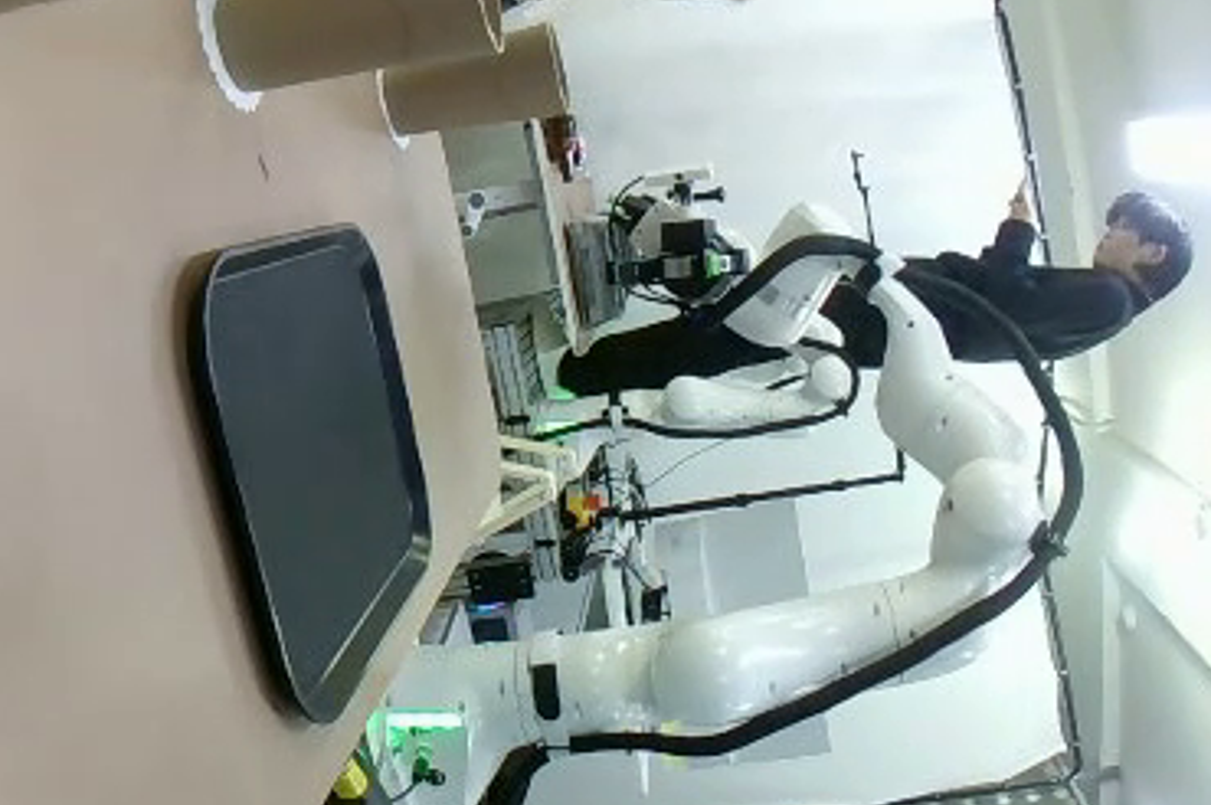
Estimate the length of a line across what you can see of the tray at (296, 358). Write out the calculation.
True span ≈ 27.3 cm
Edges: (269, 243), (362, 678)
Span in the image = √((362 - 269)² + (678 - 243)²) = 445 px
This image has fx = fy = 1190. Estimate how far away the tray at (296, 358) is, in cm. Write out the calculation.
Depth = focal length · true span / span in the image = 1190 · 27.3 / 445 = 73.0 cm
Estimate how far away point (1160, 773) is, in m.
3.258
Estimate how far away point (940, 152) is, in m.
2.899
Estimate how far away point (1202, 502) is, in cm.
271.0
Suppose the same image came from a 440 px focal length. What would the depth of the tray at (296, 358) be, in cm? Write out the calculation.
Depth = focal length · true span / span in the image = 440 · 27.3 / 445 = 27.0 cm
